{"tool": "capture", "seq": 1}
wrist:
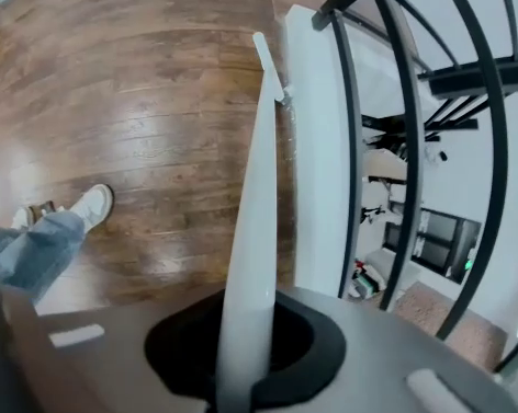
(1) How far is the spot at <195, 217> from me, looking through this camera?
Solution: 55.7 cm
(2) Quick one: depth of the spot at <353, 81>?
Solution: 37.5 cm
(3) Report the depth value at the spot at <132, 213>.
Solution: 48.7 cm
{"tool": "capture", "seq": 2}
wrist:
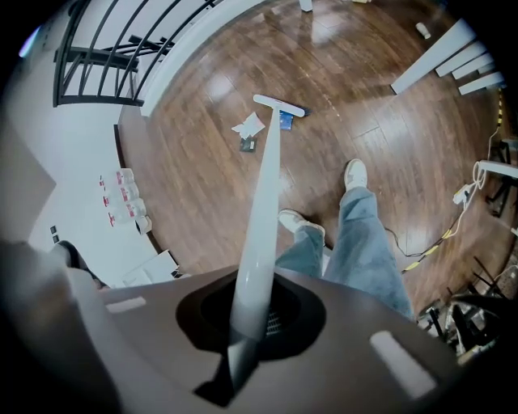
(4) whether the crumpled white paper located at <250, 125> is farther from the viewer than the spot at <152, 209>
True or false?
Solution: False
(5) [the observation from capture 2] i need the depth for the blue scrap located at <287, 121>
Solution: 50.2 cm
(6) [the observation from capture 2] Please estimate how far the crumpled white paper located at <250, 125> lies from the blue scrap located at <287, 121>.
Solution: 20.4 cm
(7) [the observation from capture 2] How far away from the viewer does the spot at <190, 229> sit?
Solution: 105.4 cm
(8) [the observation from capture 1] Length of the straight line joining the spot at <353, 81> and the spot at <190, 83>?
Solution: 51.8 cm
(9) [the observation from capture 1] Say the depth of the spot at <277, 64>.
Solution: 50.6 cm
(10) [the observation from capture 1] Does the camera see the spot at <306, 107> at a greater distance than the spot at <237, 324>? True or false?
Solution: True
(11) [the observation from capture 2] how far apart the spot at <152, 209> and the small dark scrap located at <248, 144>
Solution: 156.9 cm
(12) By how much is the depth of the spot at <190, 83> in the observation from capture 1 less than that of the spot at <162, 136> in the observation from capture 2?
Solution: 42.4 cm
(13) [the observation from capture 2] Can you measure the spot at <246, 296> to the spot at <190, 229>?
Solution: 117.1 cm
